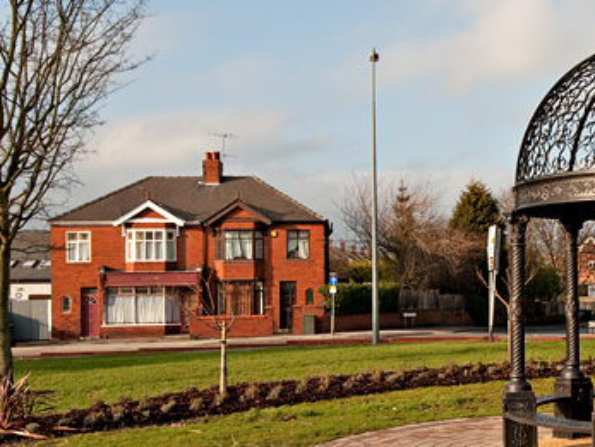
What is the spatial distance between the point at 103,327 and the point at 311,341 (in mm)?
14489

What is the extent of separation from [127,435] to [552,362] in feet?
39.8

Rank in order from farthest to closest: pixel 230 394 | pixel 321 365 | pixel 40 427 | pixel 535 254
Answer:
pixel 535 254 > pixel 321 365 > pixel 230 394 > pixel 40 427

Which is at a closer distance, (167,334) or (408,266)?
(167,334)

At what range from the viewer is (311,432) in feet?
36.5

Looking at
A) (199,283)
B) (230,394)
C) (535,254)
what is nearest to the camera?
(230,394)

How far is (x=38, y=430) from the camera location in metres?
12.0

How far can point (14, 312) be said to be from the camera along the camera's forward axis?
4841 centimetres

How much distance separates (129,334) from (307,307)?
10068 millimetres

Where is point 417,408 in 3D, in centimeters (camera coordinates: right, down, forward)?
(203, 314, 1336)

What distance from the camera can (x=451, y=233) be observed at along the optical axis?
55.3m

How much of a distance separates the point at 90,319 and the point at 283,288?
1107 centimetres

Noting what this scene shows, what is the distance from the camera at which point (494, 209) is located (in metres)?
55.1

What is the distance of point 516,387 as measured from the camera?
900 cm

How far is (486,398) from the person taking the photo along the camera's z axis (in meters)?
14.5

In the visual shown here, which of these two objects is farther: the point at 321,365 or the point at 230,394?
the point at 321,365

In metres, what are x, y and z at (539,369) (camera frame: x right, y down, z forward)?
(5.66, 3.42, 18.28)

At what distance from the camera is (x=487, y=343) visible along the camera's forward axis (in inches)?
1091

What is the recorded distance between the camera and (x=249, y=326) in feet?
148

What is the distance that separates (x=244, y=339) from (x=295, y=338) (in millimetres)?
2644

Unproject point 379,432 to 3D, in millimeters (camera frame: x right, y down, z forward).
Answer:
(1154, 2937, 11104)

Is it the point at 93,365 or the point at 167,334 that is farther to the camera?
the point at 167,334

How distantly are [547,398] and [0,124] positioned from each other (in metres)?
10.8
